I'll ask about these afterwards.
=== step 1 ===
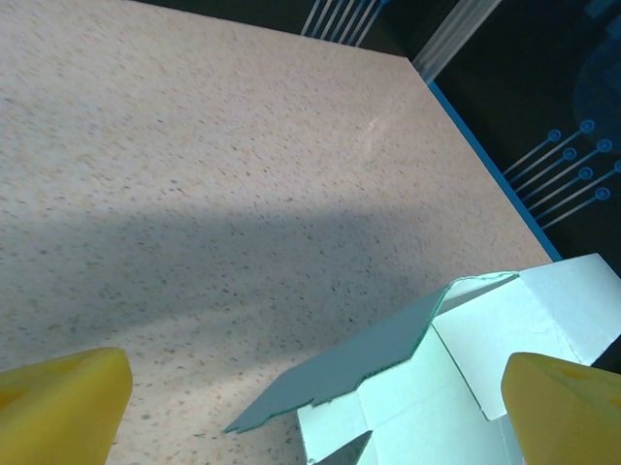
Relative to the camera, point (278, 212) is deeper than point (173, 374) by 11.4 centimetres.
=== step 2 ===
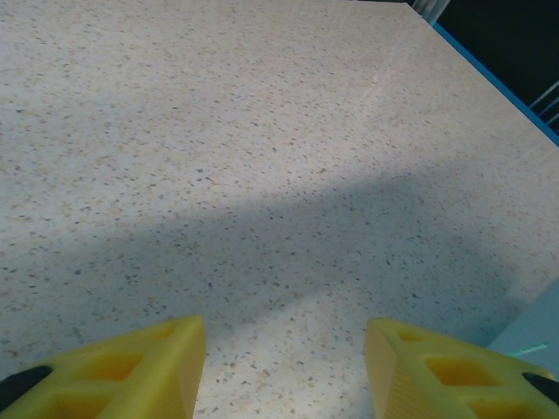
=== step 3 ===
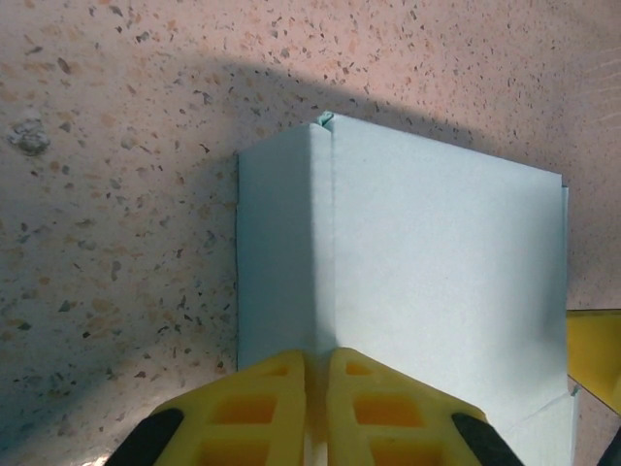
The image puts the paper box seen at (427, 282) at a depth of 11.3 centimetres.
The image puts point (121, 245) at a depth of 9.9 centimetres.
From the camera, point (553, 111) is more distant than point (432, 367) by 16.9 centimetres.
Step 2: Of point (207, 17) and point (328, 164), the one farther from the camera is point (207, 17).
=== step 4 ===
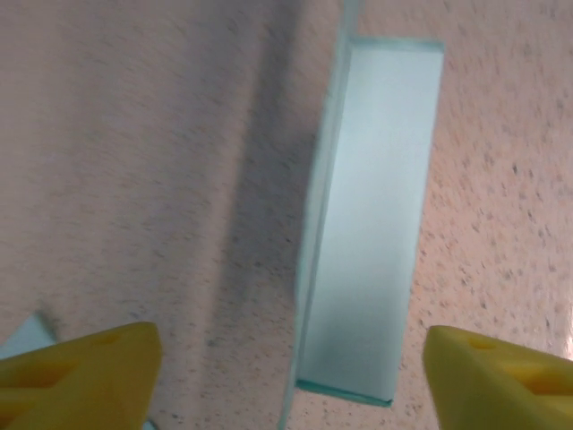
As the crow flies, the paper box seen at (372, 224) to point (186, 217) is 18.6 centimetres.
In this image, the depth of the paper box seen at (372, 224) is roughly 14.0 centimetres.
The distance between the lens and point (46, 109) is 34.3 centimetres.
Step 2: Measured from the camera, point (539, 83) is 52.4 centimetres away.
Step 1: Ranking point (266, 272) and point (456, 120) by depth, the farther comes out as point (456, 120).
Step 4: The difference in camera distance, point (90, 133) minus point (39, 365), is 25.3 centimetres.
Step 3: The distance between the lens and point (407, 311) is 10.7 centimetres.
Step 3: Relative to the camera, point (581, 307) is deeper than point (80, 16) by 22.1 centimetres.
